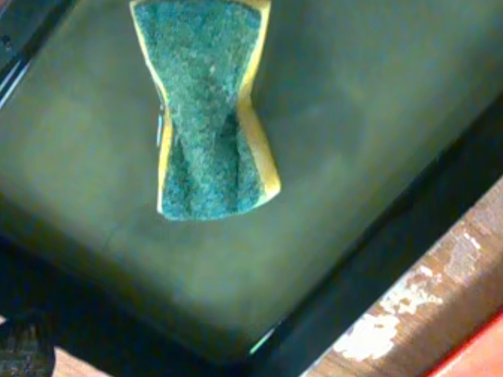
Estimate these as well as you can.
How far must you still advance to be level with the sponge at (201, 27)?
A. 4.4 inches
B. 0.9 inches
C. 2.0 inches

A

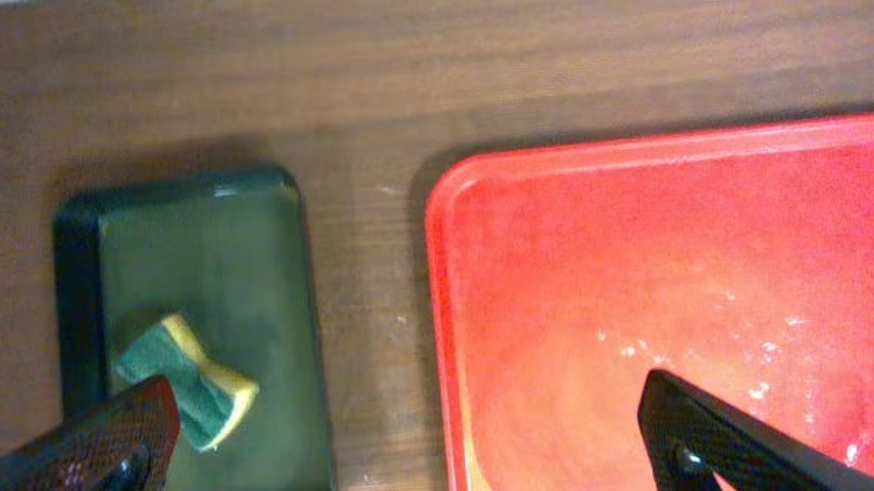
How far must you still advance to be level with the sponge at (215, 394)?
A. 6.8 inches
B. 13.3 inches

A

